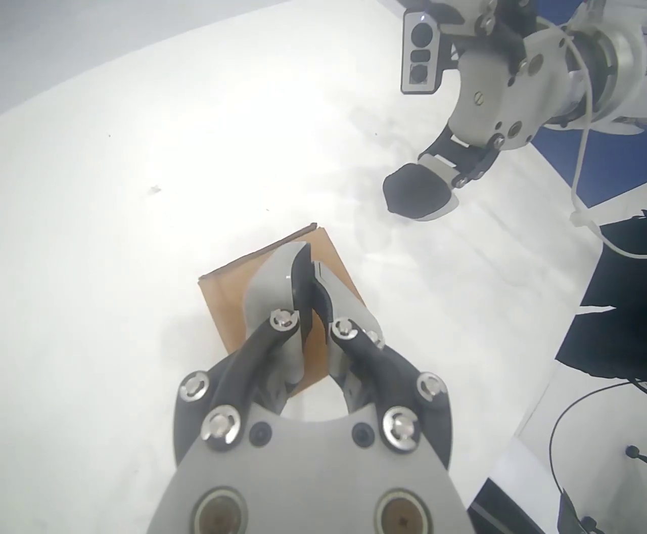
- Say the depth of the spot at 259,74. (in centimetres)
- Approximately 28.6 cm.
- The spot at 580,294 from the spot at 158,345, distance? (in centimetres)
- Approximately 48.8 cm.
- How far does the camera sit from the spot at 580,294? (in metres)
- Approximately 0.295 m.
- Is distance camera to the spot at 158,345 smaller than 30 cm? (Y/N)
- Y.
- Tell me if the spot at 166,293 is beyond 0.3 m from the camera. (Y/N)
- N.
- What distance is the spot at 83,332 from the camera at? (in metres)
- Approximately 0.182 m.
